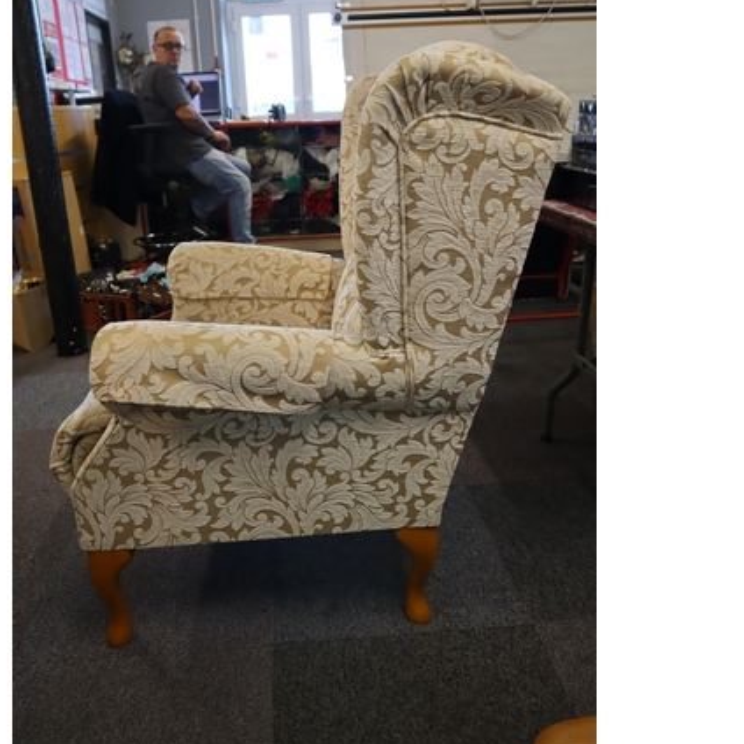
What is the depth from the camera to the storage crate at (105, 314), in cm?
291.2
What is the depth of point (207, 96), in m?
4.391
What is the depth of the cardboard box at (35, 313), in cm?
274.8
